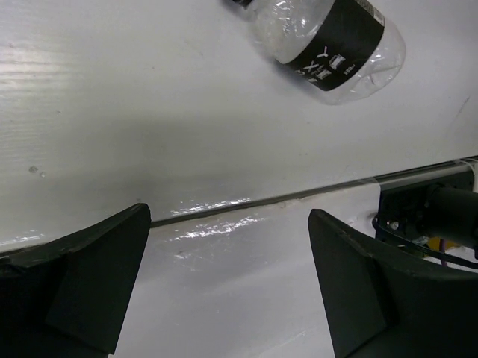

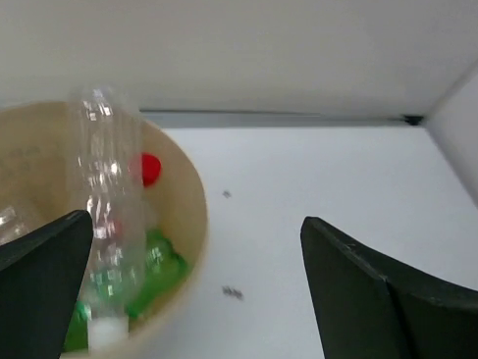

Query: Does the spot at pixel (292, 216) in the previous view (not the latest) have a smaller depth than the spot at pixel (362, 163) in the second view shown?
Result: yes
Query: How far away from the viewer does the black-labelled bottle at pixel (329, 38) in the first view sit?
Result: 7.2 in
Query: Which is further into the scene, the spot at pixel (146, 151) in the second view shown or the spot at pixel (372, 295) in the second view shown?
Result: the spot at pixel (146, 151) in the second view shown
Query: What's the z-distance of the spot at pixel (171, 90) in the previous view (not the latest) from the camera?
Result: 7.6 in
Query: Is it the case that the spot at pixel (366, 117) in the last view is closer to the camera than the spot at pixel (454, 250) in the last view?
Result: no
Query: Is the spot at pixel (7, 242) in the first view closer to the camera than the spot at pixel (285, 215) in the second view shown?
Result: yes
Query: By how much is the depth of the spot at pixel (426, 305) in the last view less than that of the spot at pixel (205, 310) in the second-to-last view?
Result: 6.8 in
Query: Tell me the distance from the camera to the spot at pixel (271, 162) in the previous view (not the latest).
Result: 9.6 in
